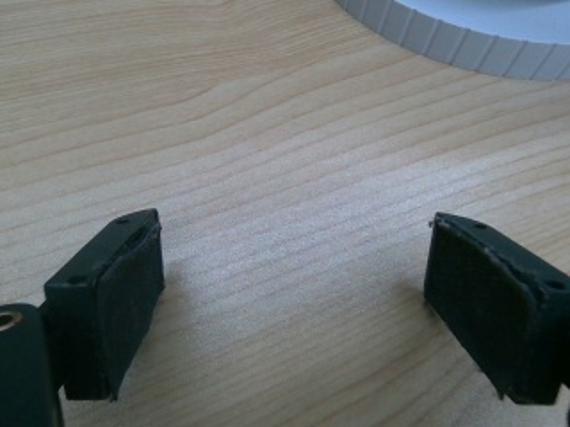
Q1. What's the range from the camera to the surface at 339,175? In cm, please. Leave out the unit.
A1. 13.1

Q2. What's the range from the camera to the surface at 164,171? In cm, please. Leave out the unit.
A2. 12.5

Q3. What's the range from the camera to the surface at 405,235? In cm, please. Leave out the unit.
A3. 12.2

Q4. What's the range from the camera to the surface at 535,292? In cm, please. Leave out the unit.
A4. 6.7

